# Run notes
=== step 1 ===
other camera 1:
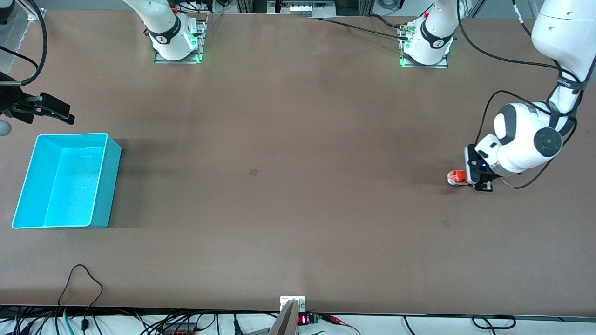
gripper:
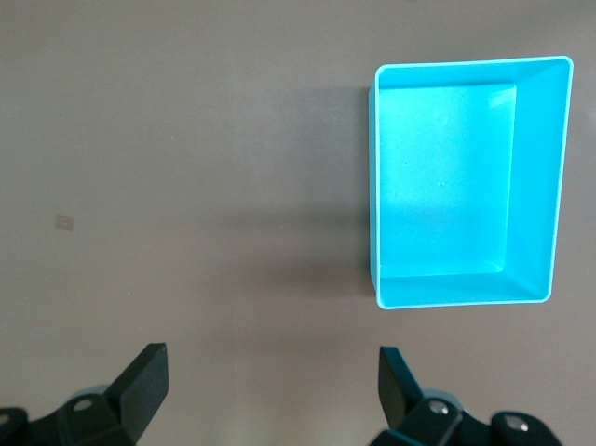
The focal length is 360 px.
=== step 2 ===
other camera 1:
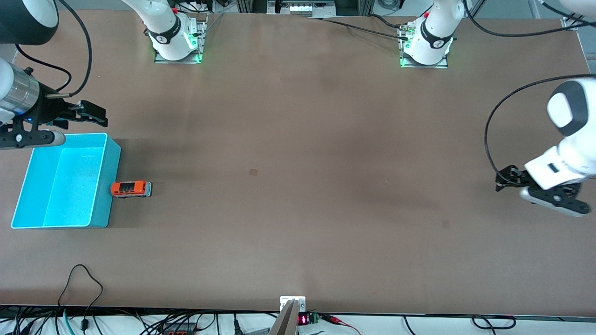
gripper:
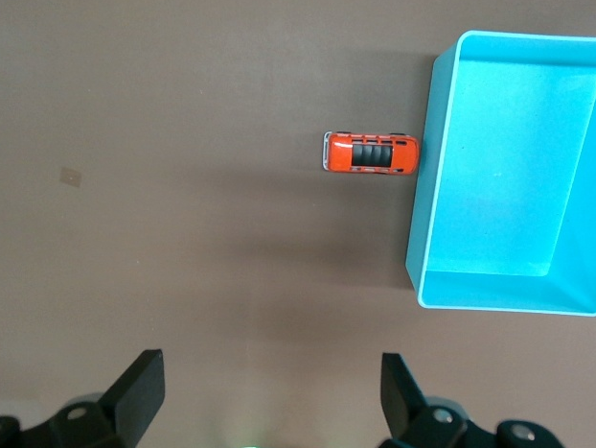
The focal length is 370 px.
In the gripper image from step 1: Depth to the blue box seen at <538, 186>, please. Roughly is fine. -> Estimated at 50 centimetres.
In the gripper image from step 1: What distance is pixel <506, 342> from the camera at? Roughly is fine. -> Roughly 62 centimetres.
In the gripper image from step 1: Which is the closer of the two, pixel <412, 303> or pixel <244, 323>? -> Pretty sure it's pixel <412, 303>.
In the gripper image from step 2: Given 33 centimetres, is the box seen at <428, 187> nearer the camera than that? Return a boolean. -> False
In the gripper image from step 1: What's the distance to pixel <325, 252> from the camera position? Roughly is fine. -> 59 centimetres.
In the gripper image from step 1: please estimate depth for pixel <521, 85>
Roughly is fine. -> About 52 centimetres.
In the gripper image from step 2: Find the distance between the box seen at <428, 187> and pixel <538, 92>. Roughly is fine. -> roughly 21 centimetres
